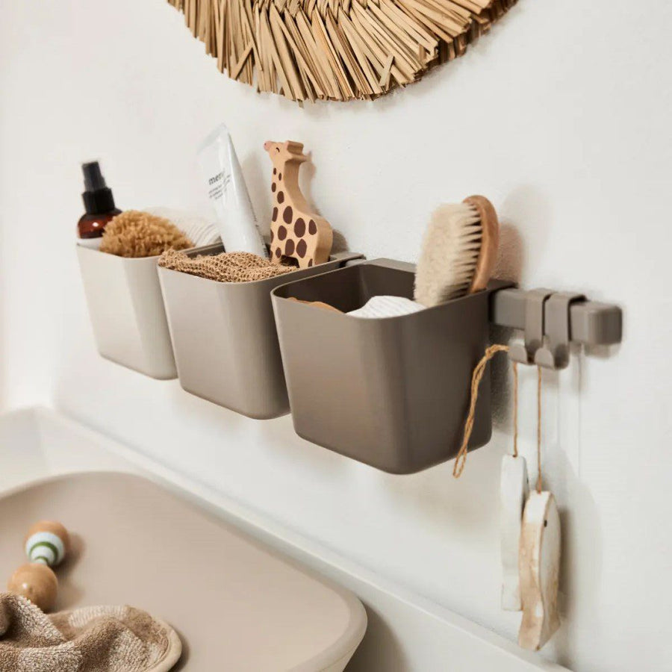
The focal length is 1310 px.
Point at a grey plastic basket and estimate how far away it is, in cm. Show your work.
Location: (381, 369)
Edges: (274, 299), (489, 436)
Span in the image = √((489 - 274)² + (436 - 299)²) = 255 px
Physical span ≈ 18.4 cm
Distance from the camera = focal length × physical span / span in the image = 1310 × 18.4 / 255 = 94.5 cm
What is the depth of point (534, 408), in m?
0.986
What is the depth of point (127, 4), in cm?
129.8
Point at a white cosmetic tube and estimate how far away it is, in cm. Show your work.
Location: (229, 194)
Edges: (211, 133), (247, 251)
Span in the image = √((247 - 211)² + (251 - 133)²) = 123 px
Physical span ≈ 10.6 cm
Distance from the camera = focal length × physical span / span in the image = 1310 × 10.6 / 123 = 112.9 cm
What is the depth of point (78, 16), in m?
1.385
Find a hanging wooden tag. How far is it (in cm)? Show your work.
Location: (539, 570)
Edges: (536, 650), (542, 492)
Span in the image = √((542 - 536)² + (650 - 492)²) = 158 px
Physical span ≈ 11.4 cm
Distance from the camera = focal length × physical span / span in the image = 1310 × 11.4 / 158 = 94.5 cm
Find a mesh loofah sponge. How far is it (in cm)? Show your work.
Location: (224, 266)
Edges: (158, 261), (296, 269)
Span in the image = √((296 - 158)² + (269 - 261)²) = 138 px
Physical span ≈ 11.3 cm
Distance from the camera = focal length × physical span / span in the image = 1310 × 11.3 / 138 = 107.3 cm
